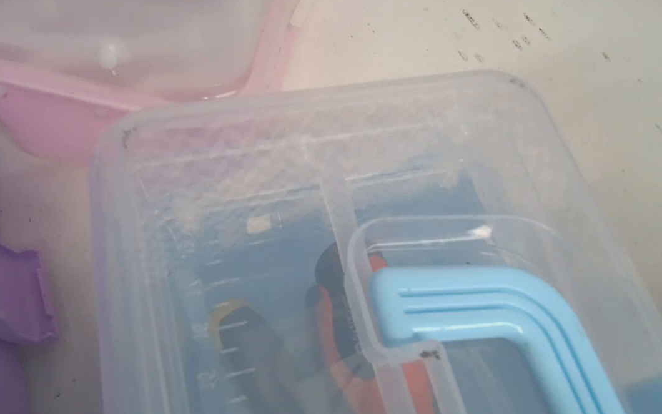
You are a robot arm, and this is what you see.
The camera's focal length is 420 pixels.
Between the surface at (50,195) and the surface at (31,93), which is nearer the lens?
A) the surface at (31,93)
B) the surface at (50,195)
A)
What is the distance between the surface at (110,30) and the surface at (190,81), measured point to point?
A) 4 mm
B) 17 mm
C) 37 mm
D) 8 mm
C)
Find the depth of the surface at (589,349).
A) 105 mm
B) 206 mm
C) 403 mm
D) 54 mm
A)
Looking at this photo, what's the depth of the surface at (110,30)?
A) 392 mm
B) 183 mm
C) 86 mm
B)
